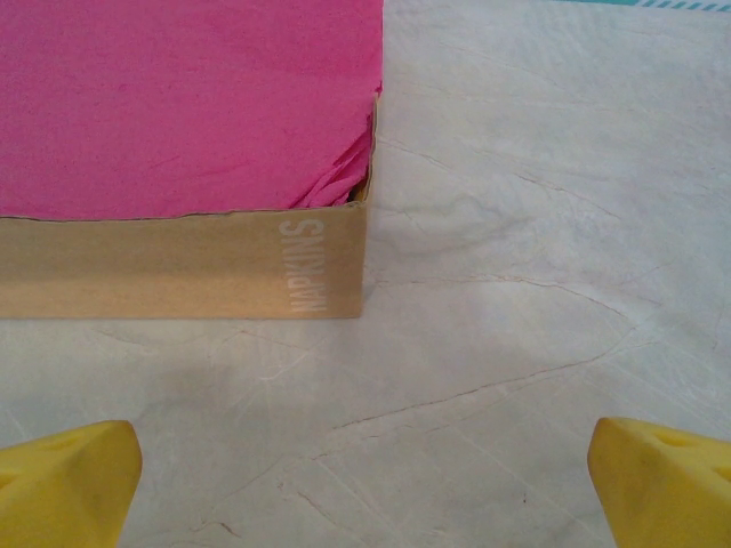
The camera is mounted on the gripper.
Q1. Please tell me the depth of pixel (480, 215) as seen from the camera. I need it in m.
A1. 0.200 m.

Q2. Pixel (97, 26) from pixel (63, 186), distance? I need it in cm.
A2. 10.9 cm.

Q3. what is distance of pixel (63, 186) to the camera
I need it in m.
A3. 0.136 m.

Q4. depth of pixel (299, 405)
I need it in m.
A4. 0.145 m.

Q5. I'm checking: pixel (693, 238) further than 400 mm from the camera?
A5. No.

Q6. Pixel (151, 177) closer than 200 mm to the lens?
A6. Yes.

